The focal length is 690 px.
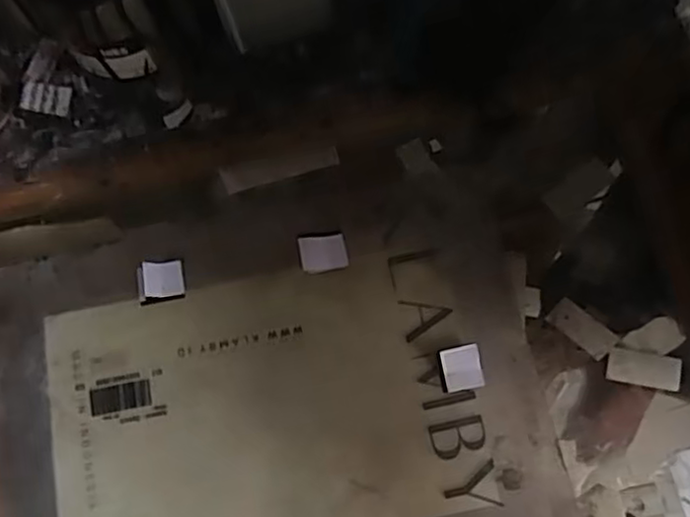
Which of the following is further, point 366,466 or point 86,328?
point 86,328

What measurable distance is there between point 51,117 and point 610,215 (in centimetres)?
48.9

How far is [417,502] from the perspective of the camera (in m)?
0.507

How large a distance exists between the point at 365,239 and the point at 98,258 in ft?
0.729

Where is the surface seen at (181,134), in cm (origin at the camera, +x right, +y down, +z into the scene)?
(-14.0, -10.6, 61.9)

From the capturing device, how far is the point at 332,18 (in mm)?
622

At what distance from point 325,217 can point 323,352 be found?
116mm

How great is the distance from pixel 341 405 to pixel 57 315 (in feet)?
0.802

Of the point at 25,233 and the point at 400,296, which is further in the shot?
the point at 25,233

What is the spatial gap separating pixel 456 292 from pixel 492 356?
5.9cm

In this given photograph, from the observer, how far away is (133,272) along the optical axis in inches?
23.17

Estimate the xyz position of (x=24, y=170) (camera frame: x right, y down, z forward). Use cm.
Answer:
(-27.7, -7.6, 62.9)

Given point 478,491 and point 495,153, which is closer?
point 478,491

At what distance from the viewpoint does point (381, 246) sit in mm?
573

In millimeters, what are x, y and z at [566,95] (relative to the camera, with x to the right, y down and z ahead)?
(197, -144, 613)

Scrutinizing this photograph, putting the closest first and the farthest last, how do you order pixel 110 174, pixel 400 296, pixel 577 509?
pixel 577 509, pixel 400 296, pixel 110 174

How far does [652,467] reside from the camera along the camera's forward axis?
0.505 metres

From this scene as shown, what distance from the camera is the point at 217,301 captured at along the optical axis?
1.885ft

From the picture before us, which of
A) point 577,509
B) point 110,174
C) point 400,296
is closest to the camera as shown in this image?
point 577,509

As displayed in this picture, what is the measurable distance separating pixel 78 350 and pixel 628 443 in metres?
0.438

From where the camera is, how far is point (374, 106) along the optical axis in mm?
615

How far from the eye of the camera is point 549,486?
0.506 metres

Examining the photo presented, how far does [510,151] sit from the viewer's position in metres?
0.602
